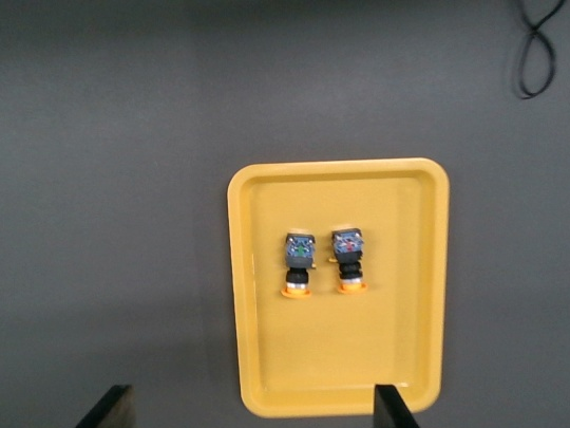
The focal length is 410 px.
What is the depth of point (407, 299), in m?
0.55
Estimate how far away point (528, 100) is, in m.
0.49
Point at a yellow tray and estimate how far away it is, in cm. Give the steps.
Location: (316, 353)
Opposite edges: (337, 162), (346, 413)
Apparent span = √((346 − 337)² + (413 − 162)²) = 251 px
Physical span ≈ 33.7 cm
Distance = focal length × physical span ÷ apparent span = 410 × 33.7 ÷ 251 = 55.0 cm
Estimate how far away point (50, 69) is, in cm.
49.1
